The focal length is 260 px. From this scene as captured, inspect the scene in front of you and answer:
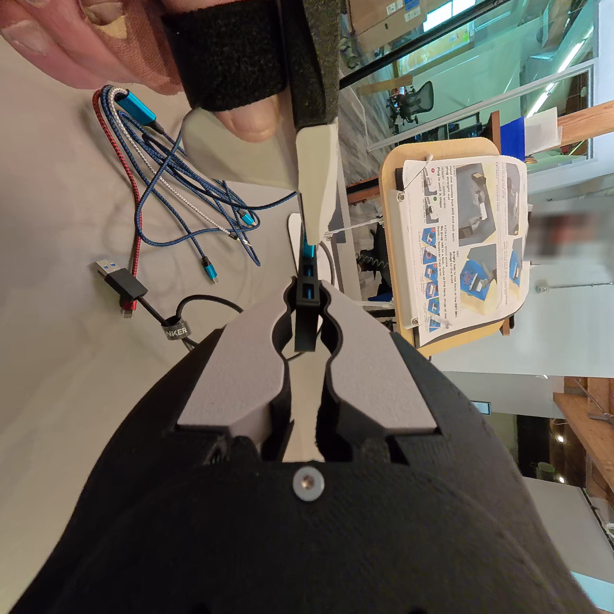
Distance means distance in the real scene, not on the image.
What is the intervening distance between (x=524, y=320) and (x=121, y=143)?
16.693 feet

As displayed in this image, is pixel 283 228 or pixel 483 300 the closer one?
pixel 283 228

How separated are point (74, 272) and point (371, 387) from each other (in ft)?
0.71

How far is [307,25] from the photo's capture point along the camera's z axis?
0.07m

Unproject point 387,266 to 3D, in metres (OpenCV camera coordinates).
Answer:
(0.547, -0.274, 1.758)

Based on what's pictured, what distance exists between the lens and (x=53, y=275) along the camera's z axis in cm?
17.1

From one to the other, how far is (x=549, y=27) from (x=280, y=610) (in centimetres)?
711.7

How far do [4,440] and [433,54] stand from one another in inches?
287.66

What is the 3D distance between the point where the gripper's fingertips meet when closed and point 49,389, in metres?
0.18

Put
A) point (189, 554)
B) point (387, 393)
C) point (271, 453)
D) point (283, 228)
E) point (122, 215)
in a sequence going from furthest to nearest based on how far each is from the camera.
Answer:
point (283, 228)
point (271, 453)
point (122, 215)
point (387, 393)
point (189, 554)

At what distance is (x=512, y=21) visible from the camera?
4.27 meters

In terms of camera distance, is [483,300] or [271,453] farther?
[483,300]

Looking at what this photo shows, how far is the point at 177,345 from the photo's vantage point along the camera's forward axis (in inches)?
9.57

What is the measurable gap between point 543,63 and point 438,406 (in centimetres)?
685.3

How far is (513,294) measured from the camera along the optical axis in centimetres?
49.5

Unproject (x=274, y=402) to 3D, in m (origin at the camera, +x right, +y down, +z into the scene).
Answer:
(-0.009, 0.026, 0.070)

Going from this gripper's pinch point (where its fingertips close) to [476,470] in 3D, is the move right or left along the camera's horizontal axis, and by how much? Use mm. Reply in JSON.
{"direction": "right", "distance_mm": 36}

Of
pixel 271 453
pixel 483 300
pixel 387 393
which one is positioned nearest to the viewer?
pixel 387 393

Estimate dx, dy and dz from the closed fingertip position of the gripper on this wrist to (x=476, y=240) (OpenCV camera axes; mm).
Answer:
(287, -97, 285)

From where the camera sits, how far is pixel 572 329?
3708 millimetres

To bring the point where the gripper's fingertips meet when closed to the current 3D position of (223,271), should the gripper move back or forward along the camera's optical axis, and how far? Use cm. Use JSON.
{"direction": "forward", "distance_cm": 14.9}

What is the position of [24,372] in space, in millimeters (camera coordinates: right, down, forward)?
(-171, 40, 156)

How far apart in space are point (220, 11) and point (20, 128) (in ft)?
0.62

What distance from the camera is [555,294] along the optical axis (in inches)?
145.15

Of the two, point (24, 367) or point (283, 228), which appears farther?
point (283, 228)

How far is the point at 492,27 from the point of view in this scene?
4.16 metres

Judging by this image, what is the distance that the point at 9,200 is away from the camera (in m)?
0.16
